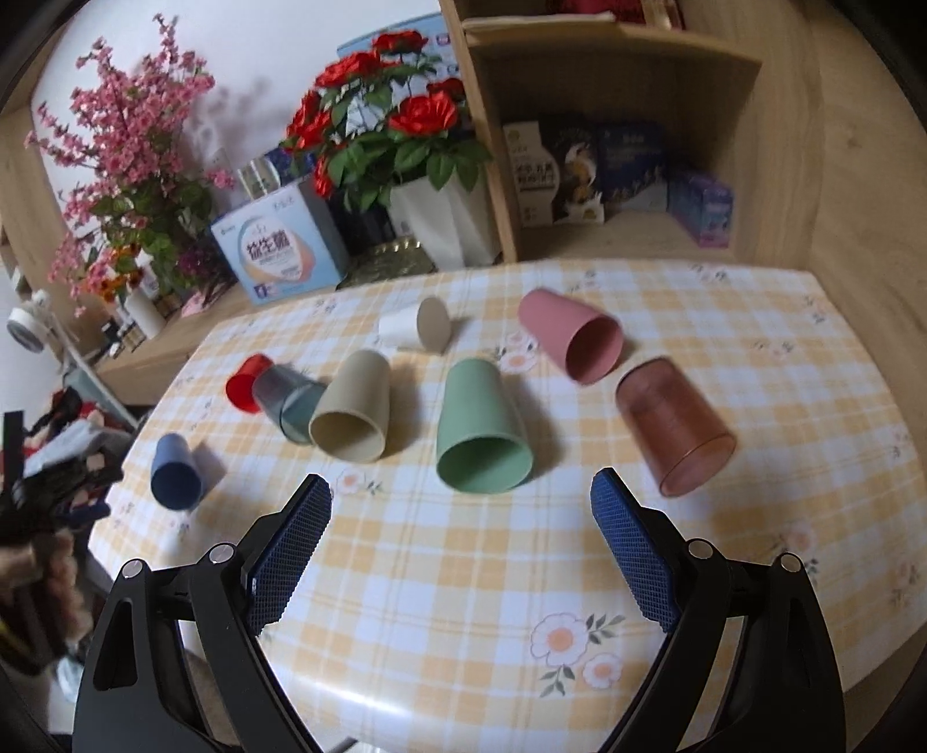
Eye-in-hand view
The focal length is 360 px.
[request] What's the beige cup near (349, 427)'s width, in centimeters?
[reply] around 6.4 cm
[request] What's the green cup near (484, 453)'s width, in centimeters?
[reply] around 6.2 cm
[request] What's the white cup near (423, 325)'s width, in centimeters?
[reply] around 5.2 cm
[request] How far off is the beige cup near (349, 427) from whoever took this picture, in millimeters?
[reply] around 351 mm
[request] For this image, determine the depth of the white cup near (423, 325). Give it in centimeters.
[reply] around 38.6 cm
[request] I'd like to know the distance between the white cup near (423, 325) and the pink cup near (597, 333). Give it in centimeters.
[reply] around 18.4 cm
